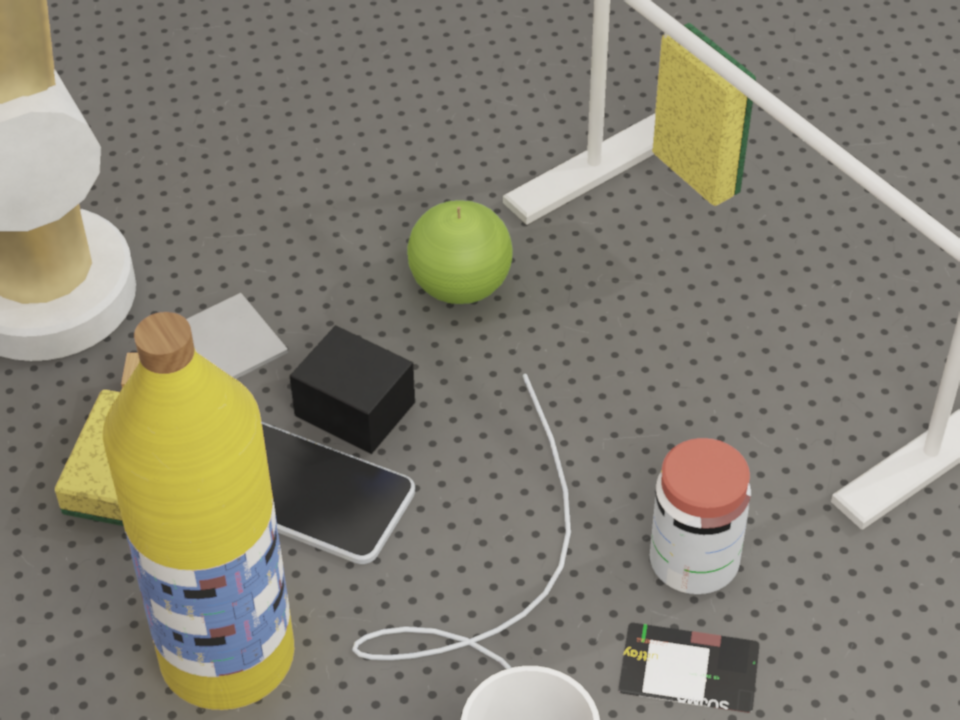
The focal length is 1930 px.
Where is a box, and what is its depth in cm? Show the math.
Location: (353, 389)
Endpoints: (301, 362), (404, 414)
Apparent size = √((404 − 301)² + (414 − 362)²) = 115 px
Physical size ≈ 8.2 cm
Distance from the camera = focal length × physical size ÷ apparent size = 1930 × 8.2 ÷ 115 = 137.6 cm
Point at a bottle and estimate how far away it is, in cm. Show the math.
Location: (200, 520)
Endpoints: (125, 528), (271, 492)
Apparent size = √((271 − 125)² + (528 − 492)²) = 150 px
Physical size ≈ 8.5 cm
Distance from the camera = focal length × physical size ÷ apparent size = 1930 × 8.5 ÷ 150 = 109.4 cm
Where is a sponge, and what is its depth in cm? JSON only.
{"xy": [701, 121], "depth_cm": 137.5}
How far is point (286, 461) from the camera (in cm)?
134.4
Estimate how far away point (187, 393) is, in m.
1.031
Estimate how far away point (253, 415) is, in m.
1.074
